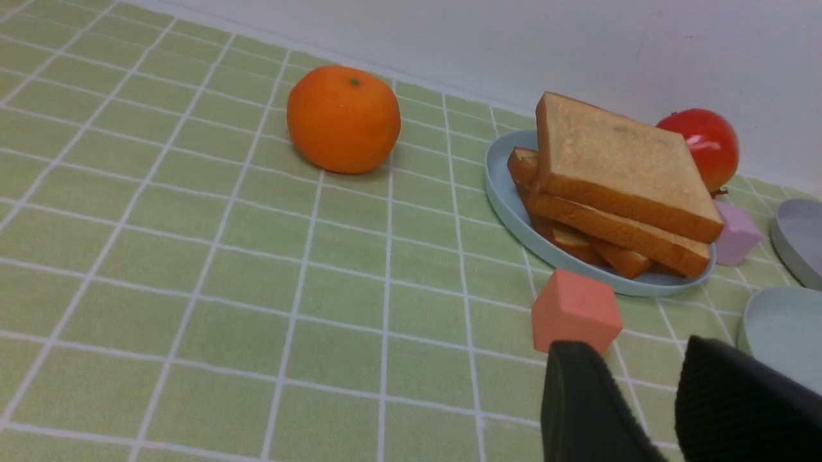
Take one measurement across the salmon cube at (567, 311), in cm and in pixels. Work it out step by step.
True span ≈ 4.8 cm
Endpoints: (531, 310), (619, 313)
Apparent span = √((619 - 531)² + (313 - 310)²) = 88 px
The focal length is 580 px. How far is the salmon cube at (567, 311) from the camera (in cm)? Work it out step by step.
Distance from the camera = focal length · true span / apparent span = 580 · 4.8 / 88 = 31.6 cm
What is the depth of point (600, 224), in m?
0.365
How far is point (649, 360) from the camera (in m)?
0.336
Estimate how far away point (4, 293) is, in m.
0.243
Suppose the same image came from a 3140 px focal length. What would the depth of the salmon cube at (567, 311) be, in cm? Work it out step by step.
Distance from the camera = focal length · true span / apparent span = 3140 · 4.8 / 88 = 171.3 cm
